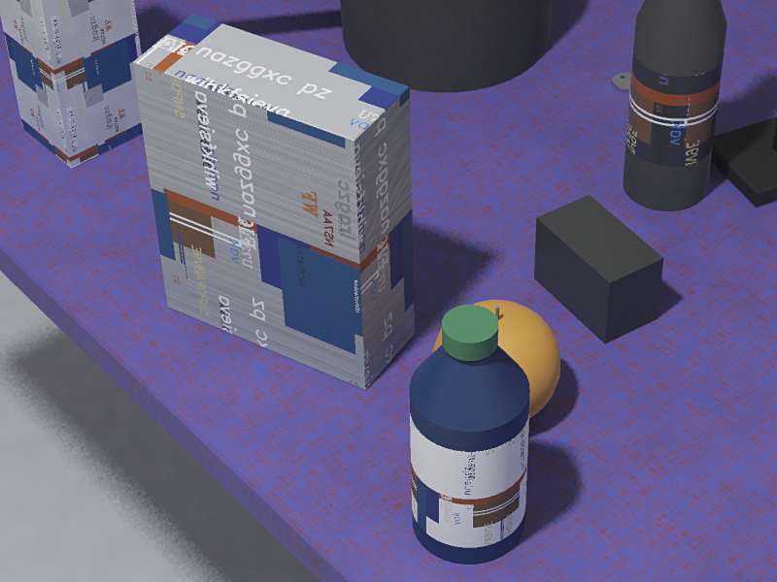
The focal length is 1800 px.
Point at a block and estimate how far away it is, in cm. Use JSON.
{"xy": [597, 268], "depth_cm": 113.7}
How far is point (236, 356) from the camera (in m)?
1.16
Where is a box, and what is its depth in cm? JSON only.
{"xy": [281, 196], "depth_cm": 106.6}
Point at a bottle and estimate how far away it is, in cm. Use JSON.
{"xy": [469, 442], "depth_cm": 96.1}
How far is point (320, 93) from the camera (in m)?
1.04
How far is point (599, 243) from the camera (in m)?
1.16
